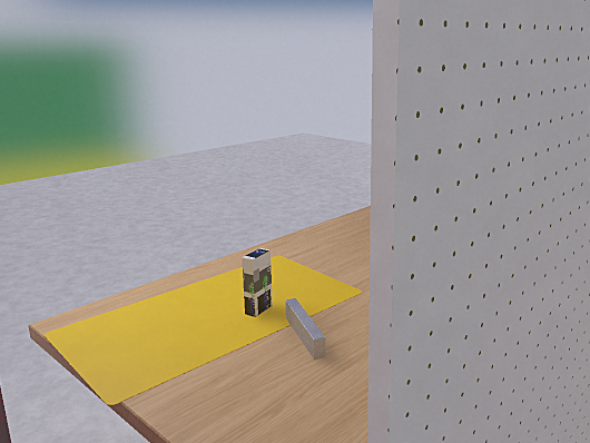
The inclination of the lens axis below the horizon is 18 degrees.
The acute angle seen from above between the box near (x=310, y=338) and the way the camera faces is 18 degrees.
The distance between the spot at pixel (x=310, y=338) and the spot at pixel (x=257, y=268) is 178 millimeters.
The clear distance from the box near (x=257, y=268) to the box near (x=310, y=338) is 50 millimeters.
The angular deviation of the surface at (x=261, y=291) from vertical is 0 degrees.
